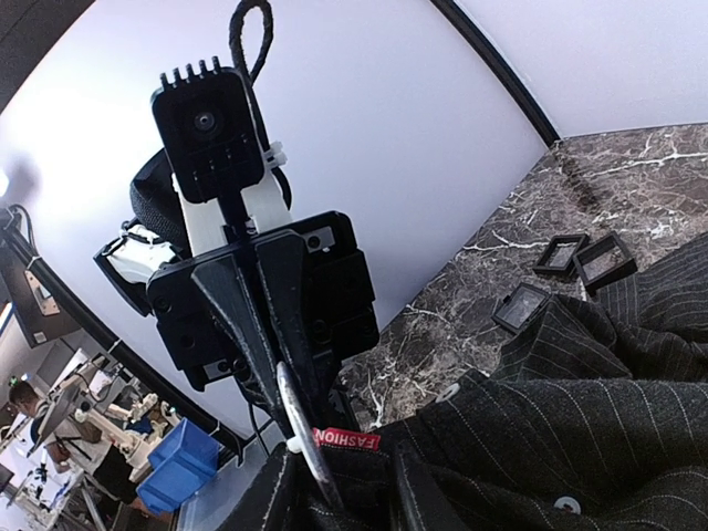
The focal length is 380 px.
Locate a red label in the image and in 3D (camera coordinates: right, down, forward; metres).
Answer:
(345, 439), at (0.000, 0.045, 0.092)

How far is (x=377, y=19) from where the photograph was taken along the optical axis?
2.159 ft

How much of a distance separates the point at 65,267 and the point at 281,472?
2.600 feet

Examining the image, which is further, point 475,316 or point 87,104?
point 87,104

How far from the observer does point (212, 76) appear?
0.391 feet

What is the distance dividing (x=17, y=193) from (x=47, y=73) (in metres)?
0.261

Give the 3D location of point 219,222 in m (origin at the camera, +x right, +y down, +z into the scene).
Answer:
(-0.058, -0.020, 0.170)

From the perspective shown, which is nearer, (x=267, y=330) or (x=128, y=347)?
(x=267, y=330)

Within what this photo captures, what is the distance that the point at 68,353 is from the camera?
3289 millimetres

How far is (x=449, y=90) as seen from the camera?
70.7cm

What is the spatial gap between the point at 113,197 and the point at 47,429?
0.494 meters

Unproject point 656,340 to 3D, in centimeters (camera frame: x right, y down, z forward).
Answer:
(27.1, 6.4, 24.6)

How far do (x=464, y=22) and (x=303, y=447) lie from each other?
86.8 centimetres

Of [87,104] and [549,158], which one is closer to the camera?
[87,104]

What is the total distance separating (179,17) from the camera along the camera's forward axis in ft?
1.937

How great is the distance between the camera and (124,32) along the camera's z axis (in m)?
0.574

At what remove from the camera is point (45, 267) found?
61.7cm

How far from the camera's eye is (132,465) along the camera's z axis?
1.056 metres
